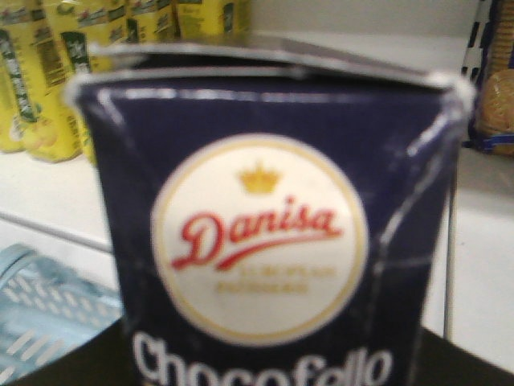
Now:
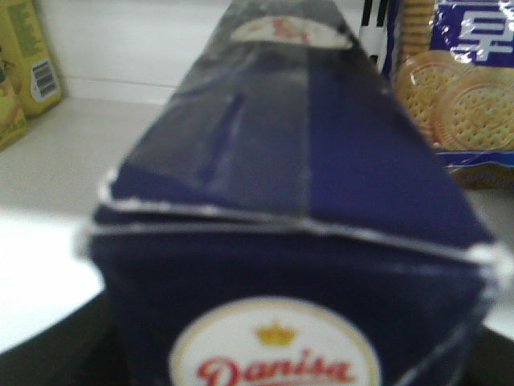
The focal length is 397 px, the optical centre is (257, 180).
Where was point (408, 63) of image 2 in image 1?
[493, 76]
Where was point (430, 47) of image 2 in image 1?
[508, 67]
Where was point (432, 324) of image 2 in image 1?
on the gripper
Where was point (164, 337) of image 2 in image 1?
moved
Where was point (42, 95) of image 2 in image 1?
hidden
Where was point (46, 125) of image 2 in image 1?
hidden
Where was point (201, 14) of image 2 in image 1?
[353, 36]
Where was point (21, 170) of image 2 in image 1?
hidden
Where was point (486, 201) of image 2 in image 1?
out of view
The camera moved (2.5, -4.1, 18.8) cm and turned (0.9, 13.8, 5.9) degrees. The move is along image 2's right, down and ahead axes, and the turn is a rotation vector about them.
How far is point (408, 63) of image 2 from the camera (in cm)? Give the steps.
Same point in image 1: (493, 76)
Lens distortion: small
With the camera's turn undone = (493, 76) rotated by (-0.9, -13.8, -5.9) degrees = (367, 76)
Shift in x = 367 - 408 = -41 px
Pixels from centre = 367 - 257 = 110 px
Depth = (focal length * move right - pixels from centre * move ahead) / shift = (397 * 2.5 - 110 * 18.8) / (-41) = (992.5 - 2068) / (-41) = -1075.5 / (-41) = 26.2 cm
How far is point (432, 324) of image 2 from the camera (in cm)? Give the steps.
Same point in image 1: it moves with the camera, so can't triangulate
Estimated depth ~ 6.9 cm
